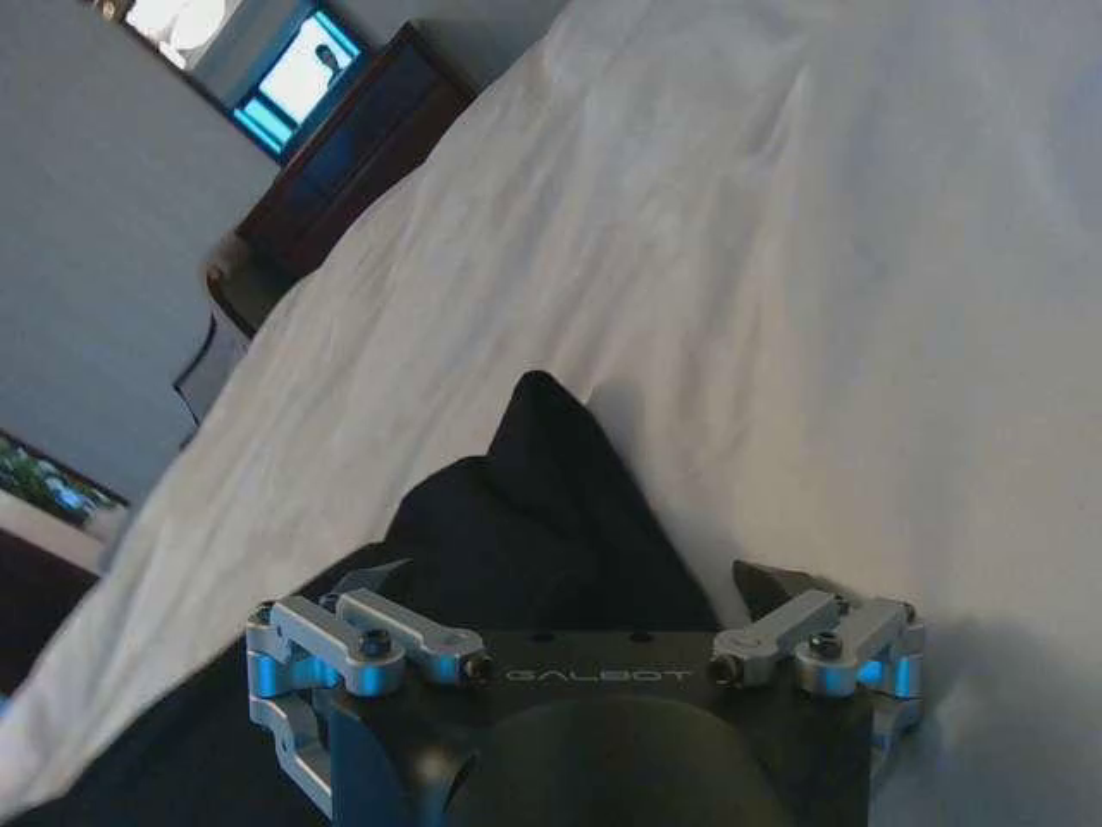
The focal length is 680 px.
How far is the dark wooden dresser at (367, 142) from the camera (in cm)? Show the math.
Actual size ≈ 116.5 cm
Opposite edges: (258, 260), (442, 62)
Size in pixels = √((442 − 258)² + (260 − 62)²) = 270 px
Depth = focal length × actual size ÷ size in pixels = 680 × 116.5 ÷ 270 = 293.4 cm
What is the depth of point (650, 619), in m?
0.198
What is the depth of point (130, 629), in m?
0.688
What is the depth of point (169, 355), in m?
3.706
